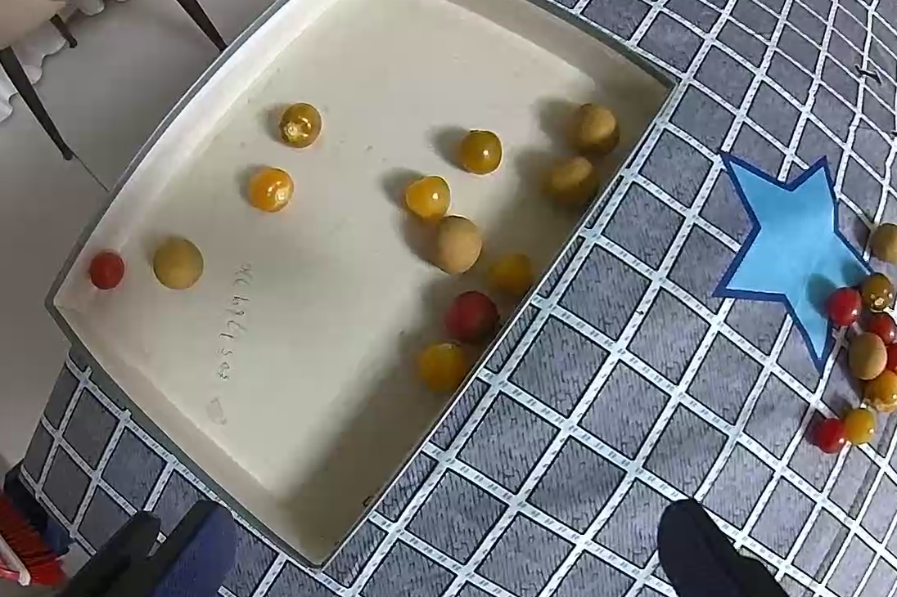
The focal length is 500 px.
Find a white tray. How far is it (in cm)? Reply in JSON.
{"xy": [408, 52], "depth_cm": 24.6}
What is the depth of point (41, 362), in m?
0.829
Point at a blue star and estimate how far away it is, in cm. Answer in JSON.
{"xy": [795, 255], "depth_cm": 23.0}
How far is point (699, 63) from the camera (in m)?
0.241
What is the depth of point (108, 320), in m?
0.241
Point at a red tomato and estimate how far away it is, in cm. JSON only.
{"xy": [472, 318], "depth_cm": 21.6}
